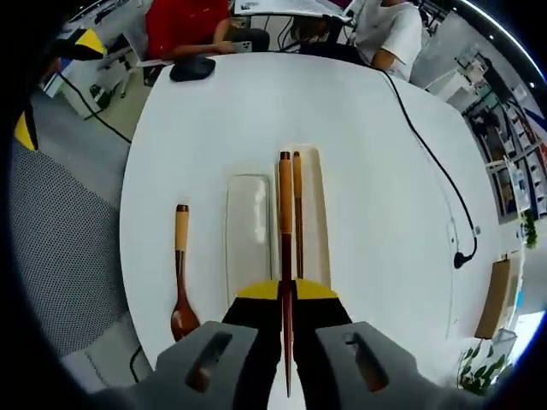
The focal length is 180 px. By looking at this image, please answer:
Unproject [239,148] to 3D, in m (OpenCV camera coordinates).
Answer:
(-0.057, -0.072, 0.234)

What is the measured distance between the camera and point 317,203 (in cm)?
21.7

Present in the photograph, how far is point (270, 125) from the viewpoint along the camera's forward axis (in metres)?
0.251

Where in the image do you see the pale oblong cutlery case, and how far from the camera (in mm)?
(314,214), 213 mm

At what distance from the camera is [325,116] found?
0.272 m

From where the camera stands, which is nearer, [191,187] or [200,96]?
[191,187]

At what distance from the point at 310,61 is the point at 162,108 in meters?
0.327

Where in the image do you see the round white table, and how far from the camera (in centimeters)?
(385, 214), 23.9 centimeters

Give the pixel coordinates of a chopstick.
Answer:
[285,257]

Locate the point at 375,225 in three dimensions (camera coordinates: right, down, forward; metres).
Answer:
(0.134, 0.034, 0.232)

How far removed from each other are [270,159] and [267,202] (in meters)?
0.059

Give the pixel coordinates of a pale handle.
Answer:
(285, 206)

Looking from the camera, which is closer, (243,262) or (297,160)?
(243,262)

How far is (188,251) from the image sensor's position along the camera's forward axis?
18.9cm

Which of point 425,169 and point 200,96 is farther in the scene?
point 425,169

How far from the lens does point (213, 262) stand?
0.190 meters

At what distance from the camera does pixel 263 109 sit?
0.258 m

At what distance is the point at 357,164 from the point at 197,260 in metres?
0.258

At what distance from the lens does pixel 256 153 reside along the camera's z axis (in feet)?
0.771

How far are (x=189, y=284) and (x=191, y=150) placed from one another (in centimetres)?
17.5

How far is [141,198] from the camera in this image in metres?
0.194
